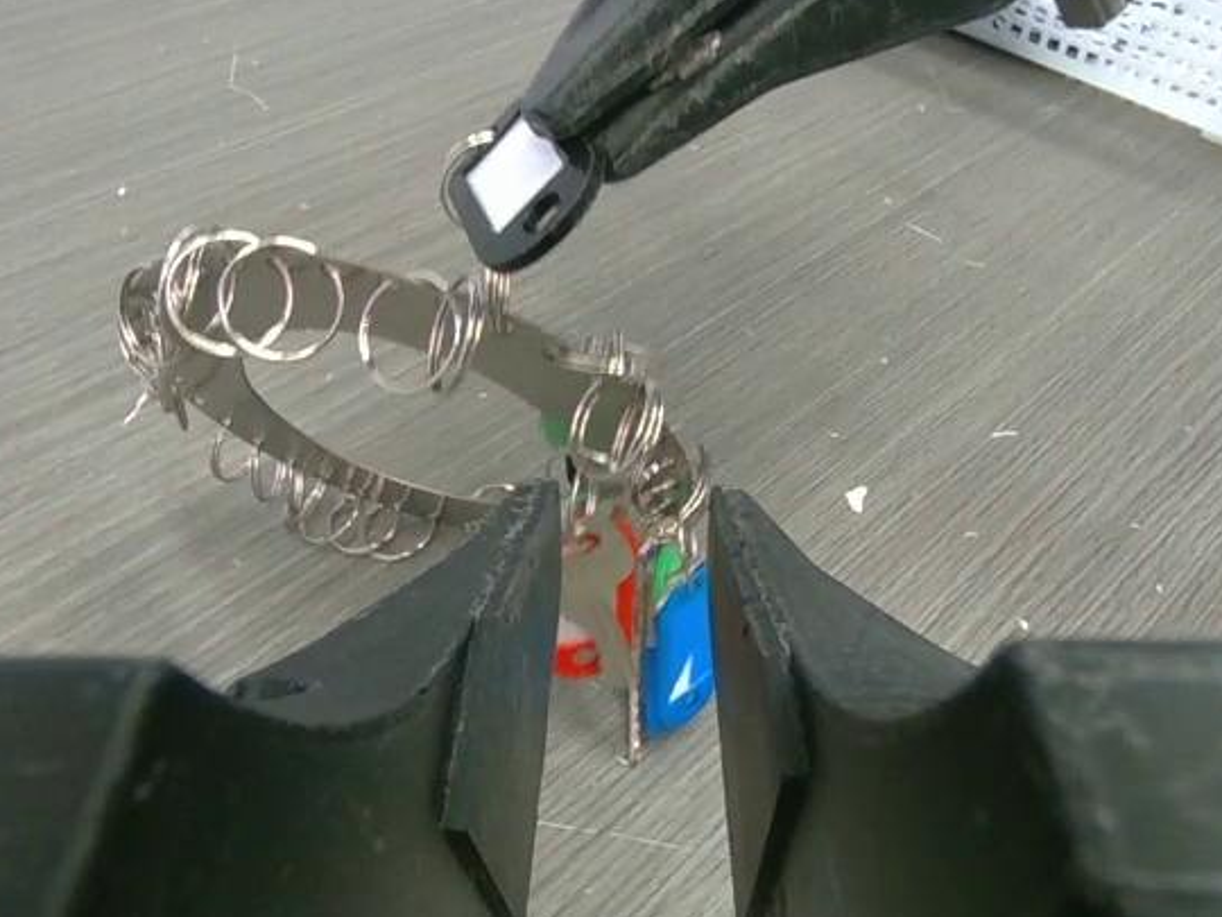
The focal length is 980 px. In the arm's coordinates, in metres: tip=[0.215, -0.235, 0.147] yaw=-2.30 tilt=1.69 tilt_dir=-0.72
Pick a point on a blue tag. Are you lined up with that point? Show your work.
Blue tag: at (680, 664)
Going straight down, the gripper lands at: (604, 852)
Gap right in the picture ≈ 0.016 m
Gap up in the picture ≈ 0.032 m
Picture right, in the arm's axes = (cos(yaw), sin(yaw)) = (cos(-2.30), sin(-2.30)) = (-0.666, -0.746)
Picture up, in the arm's axes = (-sin(yaw), cos(yaw)) = (0.746, -0.666)
Move = gap right * picture right + gap up * picture up = 0.016 * (-0.666, -0.746) + 0.032 * (0.746, -0.666) = (0.013, -0.033) m
Target = tip + move = (0.215, -0.235) + (0.013, -0.033) = (0.228, -0.268) m
Length of the move = sqrt(0.013^2 + (-0.033)^2) = 0.035 m
Lined up (within 0.02 m)? 0.035 >= 0.02, so no
